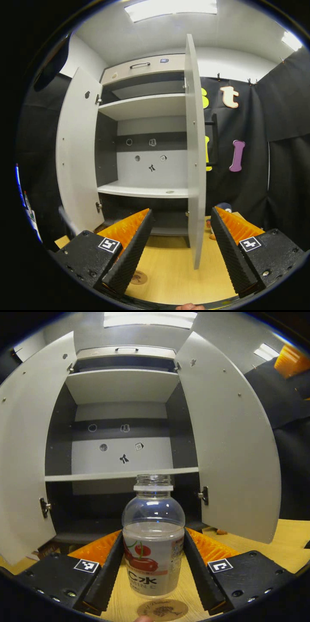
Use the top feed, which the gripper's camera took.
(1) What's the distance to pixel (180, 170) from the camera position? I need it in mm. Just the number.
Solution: 770
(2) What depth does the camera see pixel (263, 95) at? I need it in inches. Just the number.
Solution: 29.8
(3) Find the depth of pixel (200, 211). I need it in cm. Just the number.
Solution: 23.4
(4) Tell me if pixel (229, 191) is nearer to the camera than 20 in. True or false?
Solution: false
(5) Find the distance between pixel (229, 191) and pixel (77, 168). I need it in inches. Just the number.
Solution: 41.8
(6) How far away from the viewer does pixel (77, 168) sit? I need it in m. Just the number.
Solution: 0.504
